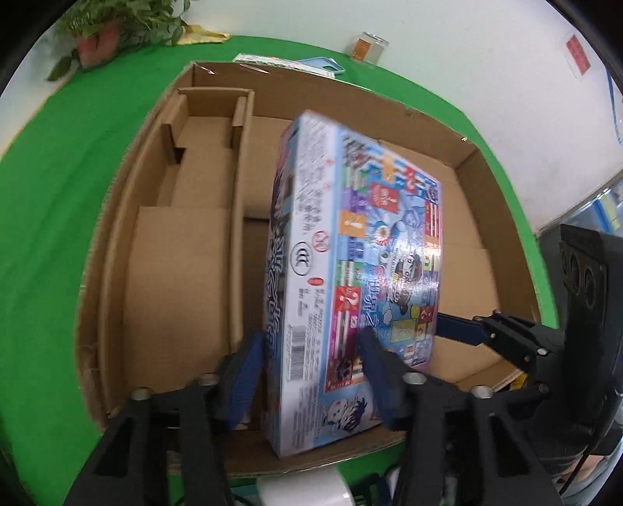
> Checking: how far is pixel x=351, y=217 from my camera right now?
1) 132 millimeters
2) 75 millimeters
3) 232 millimeters
1)
> in the picture how much farther away pixel x=304, y=86 is than pixel x=221, y=77
1) 54 millimeters
2) 21 millimeters
3) 13 millimeters
4) 34 millimeters
4)
> So how far away from us is pixel x=202, y=320 in this picture?
1) 139 millimeters
2) 247 millimeters
3) 772 millimeters
4) 436 millimeters
1)
> depth of pixel x=343, y=78
1) 416 millimeters
2) 646 millimeters
1)
> what depth is pixel x=175, y=396 at
1) 68 millimeters
2) 128 millimeters
3) 447 millimeters
4) 239 millimeters
1)
> Is it more than 100 millimeters from the camera to pixel x=155, y=299?
1) No
2) Yes
2)
